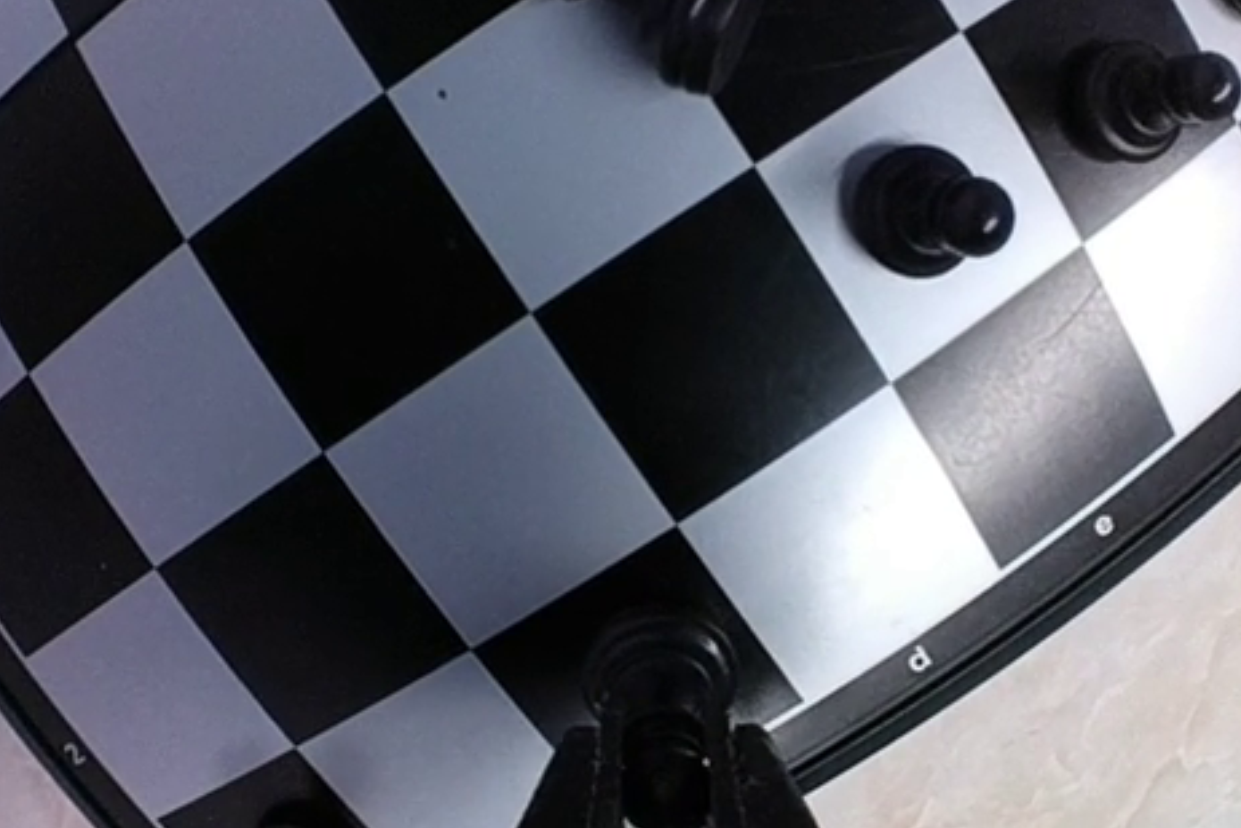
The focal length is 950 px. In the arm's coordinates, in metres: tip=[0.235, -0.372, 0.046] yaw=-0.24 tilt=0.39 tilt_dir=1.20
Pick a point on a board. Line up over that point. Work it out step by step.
Board: pixel (301, 333)
Going straight down, the gripper lands at: (663, 762)
Offset right in the image ≈ -0.042 m
Offset up in the image ≈ 0.045 m
Image right, in the arm's axes = (cos(yaw), sin(yaw)) = (cos(-0.24), sin(-0.24)) = (0.971, -0.238)
Image up, in the arm's axes = (-sin(yaw), cos(yaw)) = (0.238, 0.971)
Move = offset right × image right + offset up × image up = -0.042 × (0.971, -0.238) + 0.045 × (0.238, 0.971) = (-0.030, 0.054) m
Target = tip + move = (0.235, -0.372) + (-0.030, 0.054) = (0.205, -0.318) m
Length of the move = √((-0.030)² + 0.054²) = 0.062 m
Lined up already (within 0.02 m)? 0.062 ≥ 0.02, so no
